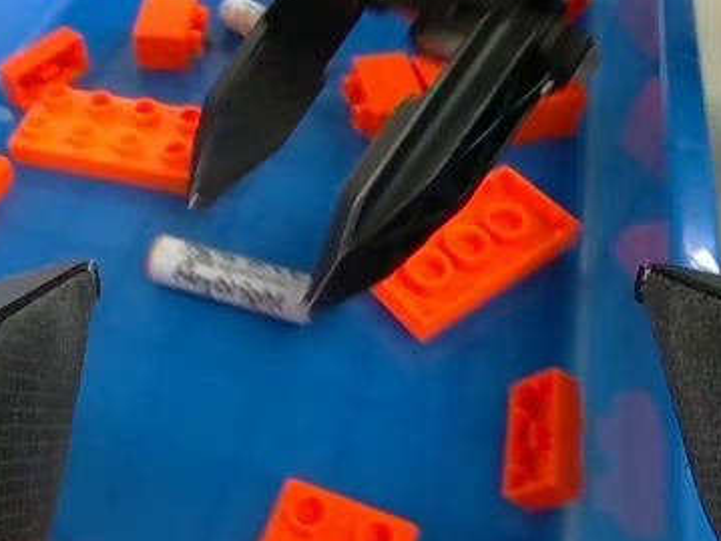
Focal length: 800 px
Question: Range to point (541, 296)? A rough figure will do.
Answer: 22 cm

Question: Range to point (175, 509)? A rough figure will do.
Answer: 18 cm

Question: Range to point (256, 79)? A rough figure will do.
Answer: 21 cm

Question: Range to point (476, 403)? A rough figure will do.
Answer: 20 cm

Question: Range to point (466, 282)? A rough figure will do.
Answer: 22 cm

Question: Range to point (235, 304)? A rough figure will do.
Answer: 21 cm

